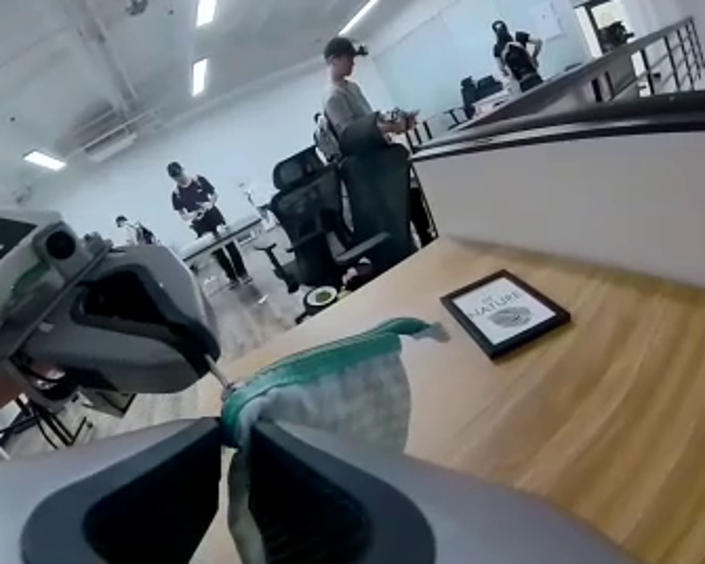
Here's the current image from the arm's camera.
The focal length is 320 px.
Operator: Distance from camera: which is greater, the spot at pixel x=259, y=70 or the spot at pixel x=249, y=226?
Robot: the spot at pixel x=259, y=70
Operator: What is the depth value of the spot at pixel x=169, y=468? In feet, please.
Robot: 0.2ft
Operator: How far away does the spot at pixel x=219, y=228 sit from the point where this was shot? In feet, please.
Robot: 10.2ft
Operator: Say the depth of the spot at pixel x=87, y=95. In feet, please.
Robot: 9.6ft
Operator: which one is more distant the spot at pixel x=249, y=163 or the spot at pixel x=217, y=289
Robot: the spot at pixel x=249, y=163
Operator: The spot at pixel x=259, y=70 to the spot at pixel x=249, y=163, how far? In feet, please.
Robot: 5.8ft
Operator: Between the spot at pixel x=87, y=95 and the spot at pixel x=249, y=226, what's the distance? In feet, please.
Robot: 10.8ft
